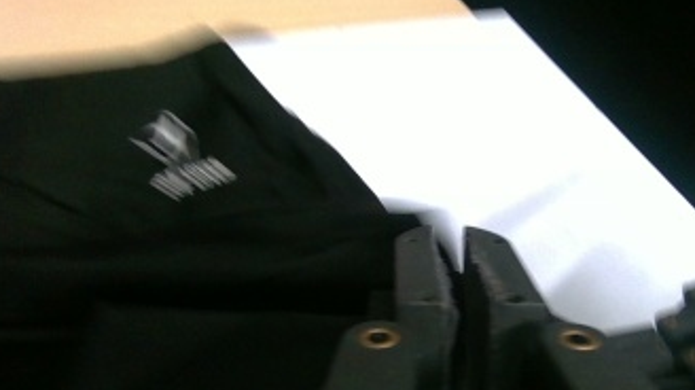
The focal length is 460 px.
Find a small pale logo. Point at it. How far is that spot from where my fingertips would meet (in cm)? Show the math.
Where the fingertips would meet: at (448, 268), depth ≈ 11.4 cm
Small pale logo: at (191, 174), depth ≈ 19.1 cm
Ahead = object depth - fingertip depth = 19.1 - 11.4 = 7.7 cm
Right of the fingertips ≈ -10.0 cm
Down from the fingertips ≈ -3.4 cm
Straight-line distance = √(ahead² + right² + down²) = √(7.7² + (-10.0)² + (-3.4)²) = 13.1 cm
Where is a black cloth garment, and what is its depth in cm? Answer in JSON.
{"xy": [176, 232], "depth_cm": 17.9}
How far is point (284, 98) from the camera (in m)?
0.253
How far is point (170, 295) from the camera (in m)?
0.168
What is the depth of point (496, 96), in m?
0.348
